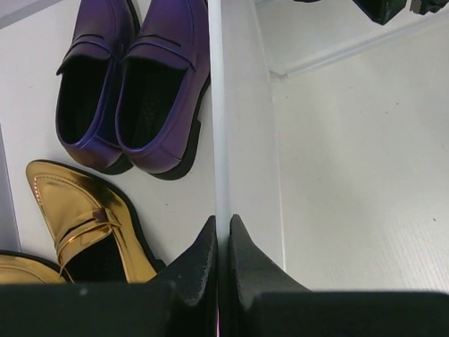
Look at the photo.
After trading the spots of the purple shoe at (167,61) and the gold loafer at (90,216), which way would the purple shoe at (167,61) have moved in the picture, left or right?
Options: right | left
left
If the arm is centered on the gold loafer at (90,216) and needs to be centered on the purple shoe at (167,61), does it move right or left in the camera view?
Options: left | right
right
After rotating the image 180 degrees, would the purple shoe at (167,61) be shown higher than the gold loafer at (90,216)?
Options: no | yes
no
